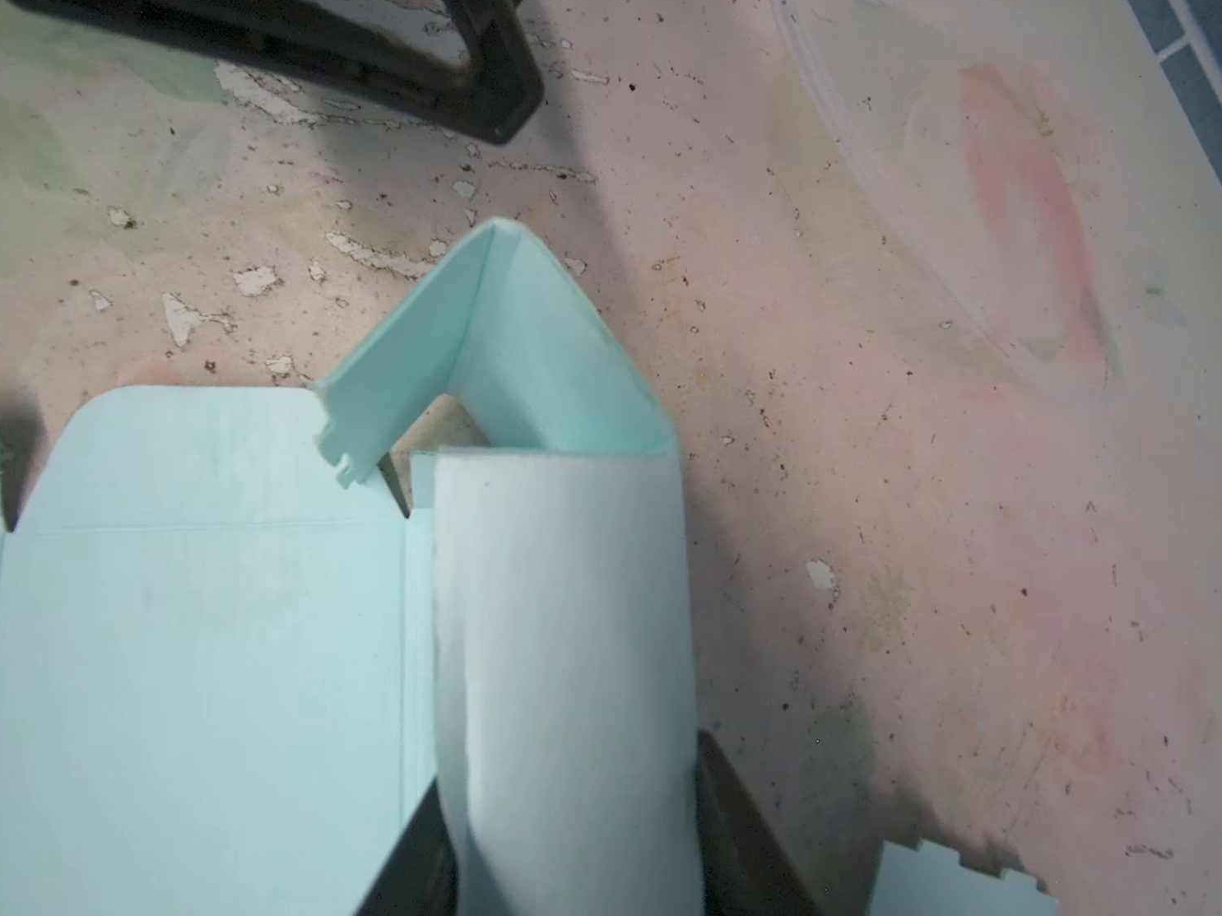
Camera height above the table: 186 mm.
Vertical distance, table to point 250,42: 98 mm.
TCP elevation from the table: 87 mm.
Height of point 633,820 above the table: 107 mm.
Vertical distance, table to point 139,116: 0 mm.
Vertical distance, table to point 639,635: 108 mm.
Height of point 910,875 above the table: 17 mm.
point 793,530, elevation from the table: 0 mm.
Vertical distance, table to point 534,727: 107 mm.
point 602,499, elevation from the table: 108 mm.
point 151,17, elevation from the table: 101 mm.
